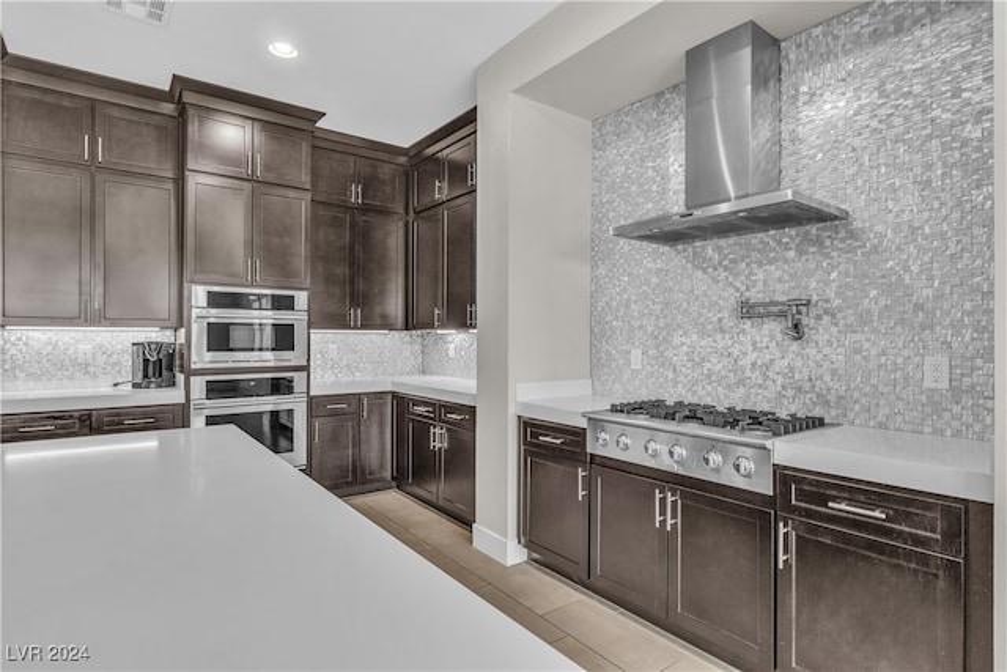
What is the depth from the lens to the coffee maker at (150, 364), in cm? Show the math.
Edge pixels: (153, 341), (153, 388)
True size parallel to the image plane ≈ 32.3 cm
Size in the image = 388 − 341 = 47 px
Focal length ≈ 560 px
Depth = focal length × true size ÷ size in the image = 560 × 32.3 ÷ 47 = 384.9 cm
